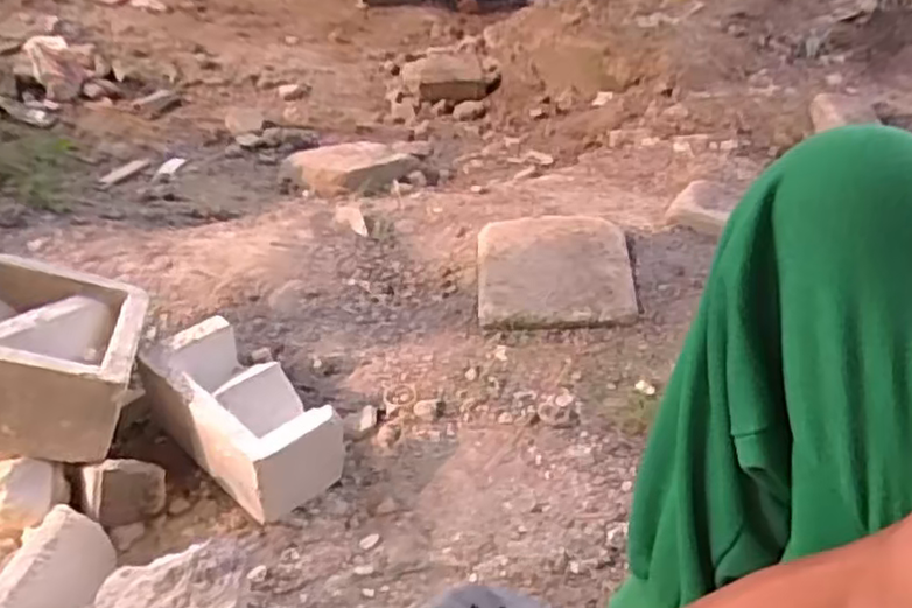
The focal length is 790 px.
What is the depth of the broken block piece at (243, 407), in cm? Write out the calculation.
Endpoints: (165, 340), (323, 494)
Physical span: about 22.8 cm
Span in pixels = sqrt((323 - 165)^2 + (494 - 340)^2) = 221 px
Depth = focal length * physical span / span in pixels = 790 * 22.8 / 221 = 81.5 cm
